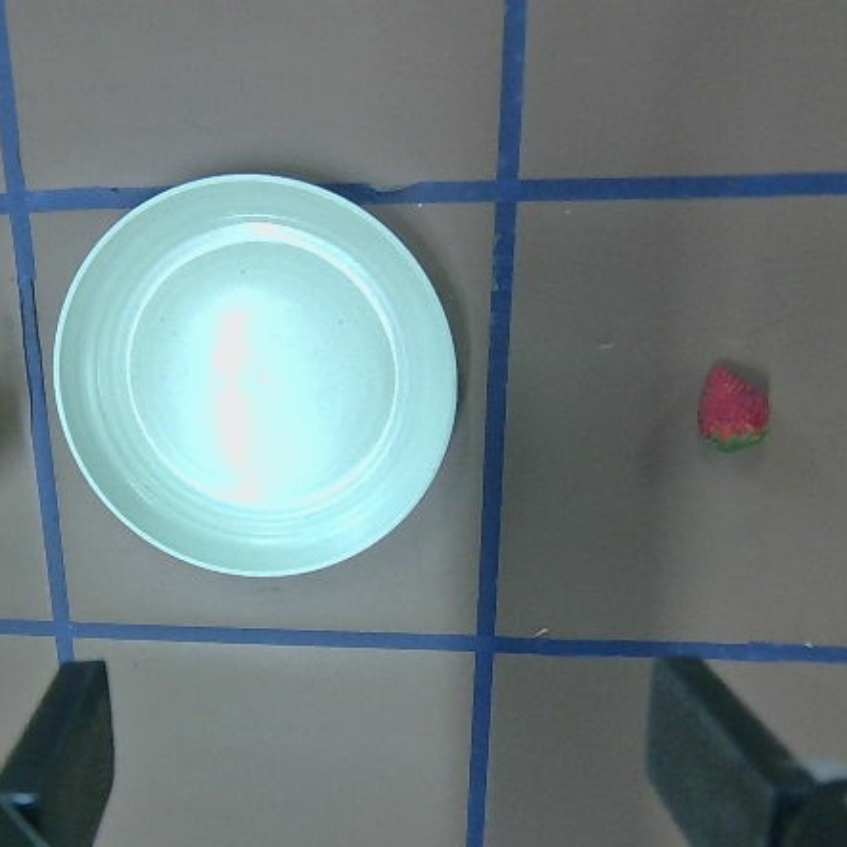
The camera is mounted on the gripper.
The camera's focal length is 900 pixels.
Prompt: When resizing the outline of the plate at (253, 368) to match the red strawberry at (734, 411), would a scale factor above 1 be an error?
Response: yes

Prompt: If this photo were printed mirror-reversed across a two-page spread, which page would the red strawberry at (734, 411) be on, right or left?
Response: left

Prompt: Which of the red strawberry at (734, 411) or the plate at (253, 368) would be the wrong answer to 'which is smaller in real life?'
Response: the plate

